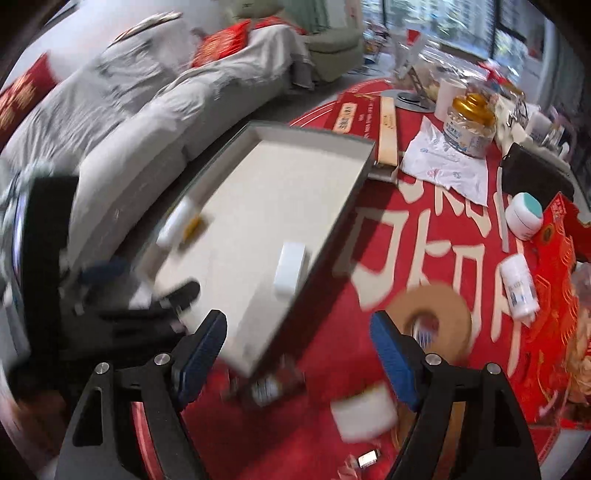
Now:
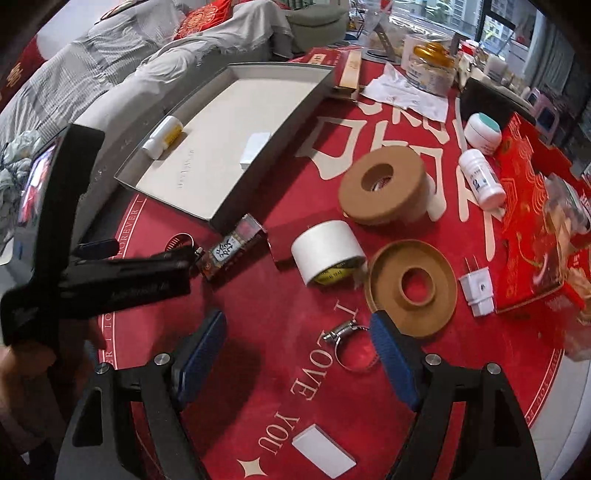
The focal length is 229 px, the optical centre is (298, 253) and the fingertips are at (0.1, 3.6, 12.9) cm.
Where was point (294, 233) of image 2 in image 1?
[334, 382]
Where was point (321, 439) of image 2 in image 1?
out of view
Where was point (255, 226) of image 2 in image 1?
[294, 375]
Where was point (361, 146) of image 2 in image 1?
[403, 254]
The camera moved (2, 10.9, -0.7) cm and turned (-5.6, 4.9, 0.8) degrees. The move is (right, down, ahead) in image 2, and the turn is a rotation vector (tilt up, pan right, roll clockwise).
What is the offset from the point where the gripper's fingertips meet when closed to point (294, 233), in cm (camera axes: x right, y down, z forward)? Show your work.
Same point in image 1: (334, 382)
Lens distortion: too large to triangulate
Depth by eye ≈ 19.5 cm
Right of the camera = (x - centre x) × depth / focal length = (294 - 298) × 19.5 / 229 = -0.3 cm
Down from the camera = (y - centre y) × depth / focal length = (233 - 253) × 19.5 / 229 = -1.7 cm
Offset = (right, down, depth) - fingertips = (-0.3, -1.7, 19.5) - (0.1, 3.6, 12.9) = (-0.4, -5.3, 6.6) cm
Between the fingers? no
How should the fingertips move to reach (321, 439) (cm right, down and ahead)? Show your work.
Same point in image 1: out of view, so can't triangulate
Depth by eye ≈ 12.6 cm
Right of the camera ≈ 1.7 cm
Down from the camera ≈ 13.8 cm
Offset = (right, down, depth) - fingertips = (1.7, 13.8, 12.6) - (0.1, 3.6, 12.9) = (1.6, 10.2, -0.3) cm
Between the fingers? no
